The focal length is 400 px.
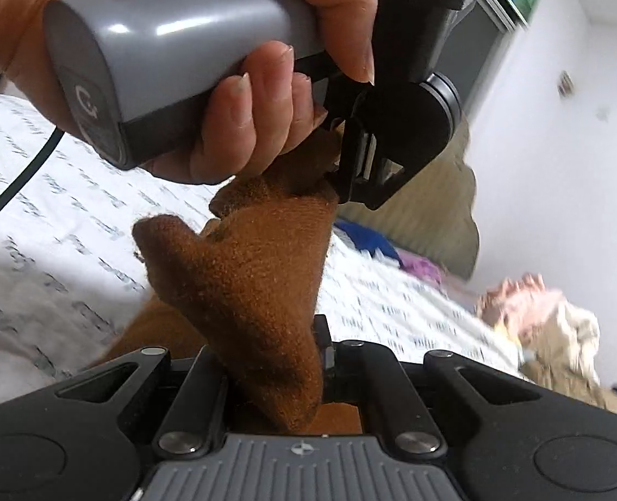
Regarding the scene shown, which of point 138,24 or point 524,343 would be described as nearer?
point 138,24

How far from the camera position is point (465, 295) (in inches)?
71.11

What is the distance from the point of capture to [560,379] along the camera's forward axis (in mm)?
579

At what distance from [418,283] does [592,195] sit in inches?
74.90

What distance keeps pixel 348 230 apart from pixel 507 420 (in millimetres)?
1368

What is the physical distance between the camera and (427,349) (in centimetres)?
55.9

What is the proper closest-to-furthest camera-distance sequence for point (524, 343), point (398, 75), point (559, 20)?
point (398, 75) → point (524, 343) → point (559, 20)

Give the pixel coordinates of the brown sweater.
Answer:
(250, 279)

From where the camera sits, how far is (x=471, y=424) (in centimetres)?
6.4

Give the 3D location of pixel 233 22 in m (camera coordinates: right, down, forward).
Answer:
(-0.018, -0.056, 0.088)

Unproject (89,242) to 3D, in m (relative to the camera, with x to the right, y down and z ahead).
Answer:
(-0.196, -0.005, 0.326)

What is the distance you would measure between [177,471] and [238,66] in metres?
0.093

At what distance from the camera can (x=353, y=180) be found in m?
0.210

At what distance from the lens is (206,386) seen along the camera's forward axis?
0.075m

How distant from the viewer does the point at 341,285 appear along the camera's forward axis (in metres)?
0.649

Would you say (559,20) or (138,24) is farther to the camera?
(559,20)

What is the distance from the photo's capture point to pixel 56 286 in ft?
0.806

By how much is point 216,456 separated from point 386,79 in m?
0.156
